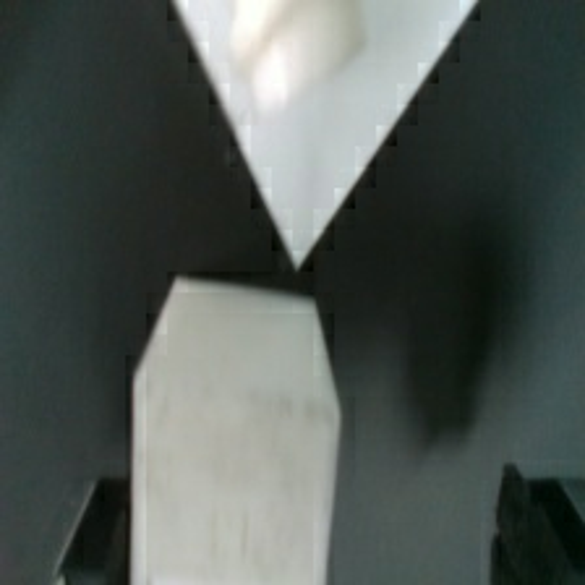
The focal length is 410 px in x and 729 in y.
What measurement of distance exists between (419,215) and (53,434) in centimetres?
8.8

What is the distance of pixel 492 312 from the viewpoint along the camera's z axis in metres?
0.102

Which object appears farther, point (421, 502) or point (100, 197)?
point (421, 502)

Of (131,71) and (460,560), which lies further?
(460,560)

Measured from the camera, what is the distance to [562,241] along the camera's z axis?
10.1 centimetres

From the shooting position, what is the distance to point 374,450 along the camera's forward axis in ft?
0.341

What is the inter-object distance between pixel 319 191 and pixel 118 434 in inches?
2.19

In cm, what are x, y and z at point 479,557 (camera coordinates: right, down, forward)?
(4.9, 4.1, 11.2)

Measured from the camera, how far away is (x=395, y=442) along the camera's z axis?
0.104 meters

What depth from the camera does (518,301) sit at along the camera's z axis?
0.102 meters

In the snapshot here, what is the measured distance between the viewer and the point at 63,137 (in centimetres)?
8.4

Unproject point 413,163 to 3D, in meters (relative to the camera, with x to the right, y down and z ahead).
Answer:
(0.027, -0.016, 0.094)

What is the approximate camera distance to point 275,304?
94mm

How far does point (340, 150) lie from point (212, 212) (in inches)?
1.15

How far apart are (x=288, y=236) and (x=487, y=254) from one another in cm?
4.8

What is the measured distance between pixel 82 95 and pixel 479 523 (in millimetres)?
112

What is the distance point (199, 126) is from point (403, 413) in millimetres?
62

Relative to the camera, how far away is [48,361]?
0.091 meters

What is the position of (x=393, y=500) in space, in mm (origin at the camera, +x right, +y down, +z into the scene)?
(25, 31, 107)

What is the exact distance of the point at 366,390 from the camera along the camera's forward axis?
101mm
